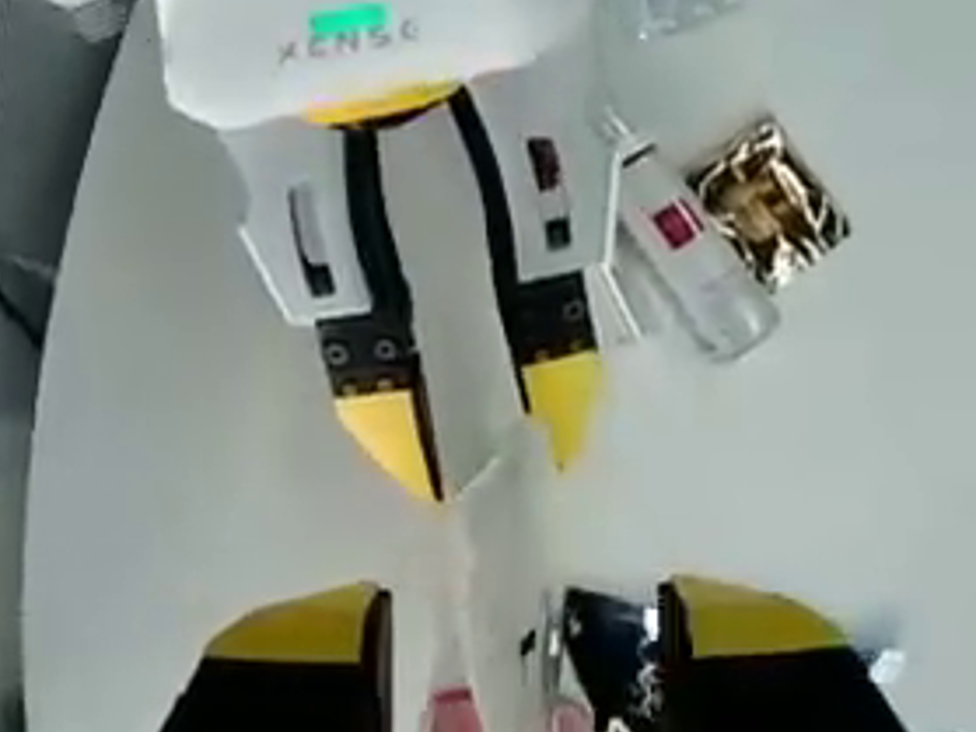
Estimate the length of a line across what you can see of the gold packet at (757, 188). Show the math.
True size ≈ 6.3 cm
Edges: (724, 143), (814, 264)
Apparent size = √((814 − 724)² + (264 − 143)²) = 151 px
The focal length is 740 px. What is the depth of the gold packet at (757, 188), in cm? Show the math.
Distance from the camera = focal length × true size / apparent size = 740 × 6.3 / 151 = 30.9 cm
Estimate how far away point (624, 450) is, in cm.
27.0
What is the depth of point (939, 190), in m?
0.305
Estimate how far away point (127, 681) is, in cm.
23.4
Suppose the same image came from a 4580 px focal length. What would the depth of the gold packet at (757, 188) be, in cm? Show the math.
Distance from the camera = focal length × true size / apparent size = 4580 × 6.3 / 151 = 191.1 cm
